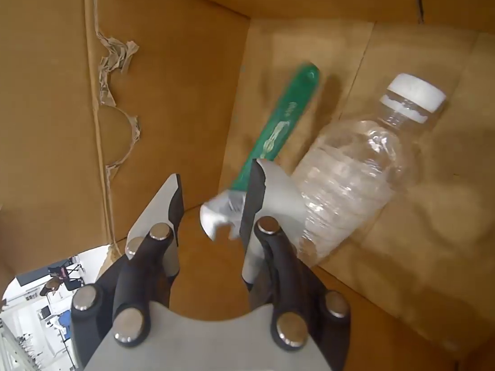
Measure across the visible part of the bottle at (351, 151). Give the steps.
Physical size: about 7.5 cm
Edge pixels: (328, 125), (391, 197)
Size in pixels = sqrt((391 - 328)^2 + (197 - 125)^2) = 96 px
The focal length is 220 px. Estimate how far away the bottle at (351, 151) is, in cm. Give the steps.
Distance = focal length * physical size / size in pixels = 220 * 7.5 / 96 = 17.2 cm
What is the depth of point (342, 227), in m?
0.177
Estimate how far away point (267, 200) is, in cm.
9.3
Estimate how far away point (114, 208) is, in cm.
20.3
